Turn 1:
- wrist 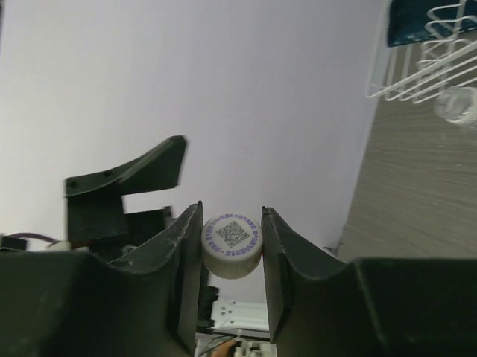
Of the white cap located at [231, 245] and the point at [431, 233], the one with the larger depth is the point at [431, 233].
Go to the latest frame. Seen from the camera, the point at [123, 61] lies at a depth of 72 centimeters.
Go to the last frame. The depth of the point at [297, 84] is 78 centimeters.
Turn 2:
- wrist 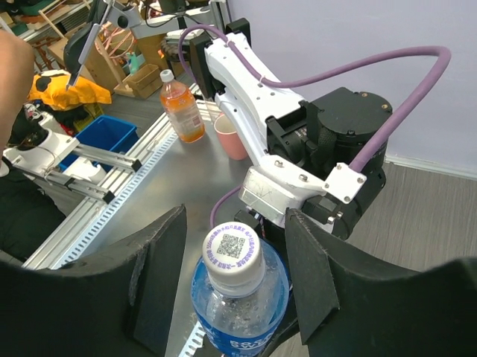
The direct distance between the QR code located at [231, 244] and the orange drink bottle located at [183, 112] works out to 67 centimeters.
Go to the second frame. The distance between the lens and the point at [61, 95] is 206 centimeters.
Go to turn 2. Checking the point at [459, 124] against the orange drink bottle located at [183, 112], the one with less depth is the point at [459, 124].
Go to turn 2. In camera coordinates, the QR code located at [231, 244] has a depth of 14 centimeters.
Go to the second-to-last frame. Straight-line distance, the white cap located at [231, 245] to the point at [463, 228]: 46 centimeters.
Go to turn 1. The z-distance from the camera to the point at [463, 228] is 44 centimeters.
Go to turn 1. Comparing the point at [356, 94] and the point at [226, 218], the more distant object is the point at [356, 94].
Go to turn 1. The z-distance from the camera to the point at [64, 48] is 70 centimeters.
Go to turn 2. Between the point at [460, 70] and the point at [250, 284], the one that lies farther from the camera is the point at [460, 70].
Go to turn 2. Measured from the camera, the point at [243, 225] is 14 centimeters away.
